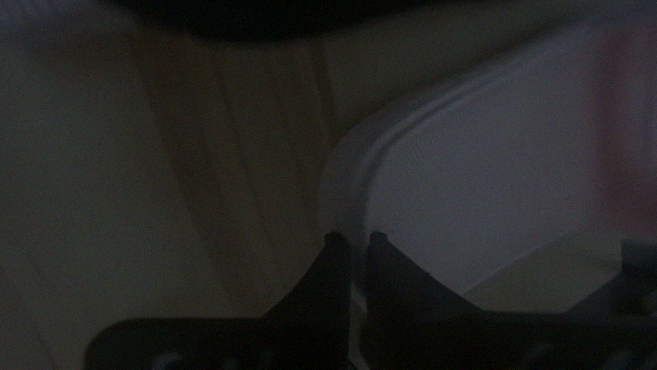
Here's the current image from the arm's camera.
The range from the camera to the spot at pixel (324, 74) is 10.7 in.
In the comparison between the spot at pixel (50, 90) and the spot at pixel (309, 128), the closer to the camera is the spot at pixel (50, 90).
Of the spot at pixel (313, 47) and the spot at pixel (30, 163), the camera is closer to the spot at pixel (30, 163).
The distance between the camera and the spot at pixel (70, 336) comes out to 8.8 in.
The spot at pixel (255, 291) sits 10.8 in from the camera.
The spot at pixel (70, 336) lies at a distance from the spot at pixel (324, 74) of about 10.4 in.
